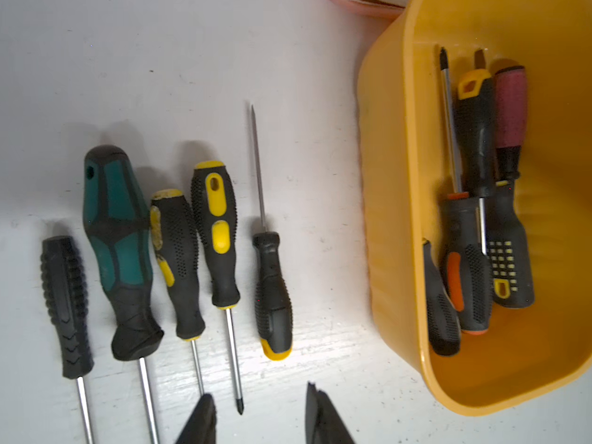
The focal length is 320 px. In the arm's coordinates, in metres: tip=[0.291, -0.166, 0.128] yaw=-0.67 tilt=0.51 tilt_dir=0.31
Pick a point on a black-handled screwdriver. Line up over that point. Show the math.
Black-handled screwdriver: at (62, 264)
Going straight down, the gripper lands at: (208, 301)
Error right in the picture ≈ -0.079 m
Error up in the picture ≈ 0.028 m
Picture right, in the arm's axes = (cos(yaw), sin(yaw)) = (cos(-0.67), sin(-0.67)) = (0.784, -0.621)
Picture up, in the arm's axes = (-sin(yaw), cos(yaw)) = (0.621, 0.784)
Move = error right · picture right + error up · picture up = -0.079 · (0.784, -0.621) + 0.028 · (0.621, 0.784) = (-0.045, 0.071) m
Target = tip + move = (0.291, -0.166) + (-0.045, 0.071) = (0.246, -0.095) m
Length of the move = √((-0.045)² + 0.071²) = 0.084 m
Lined up already (within 0.02 m)? 0.084 ≥ 0.02, so no
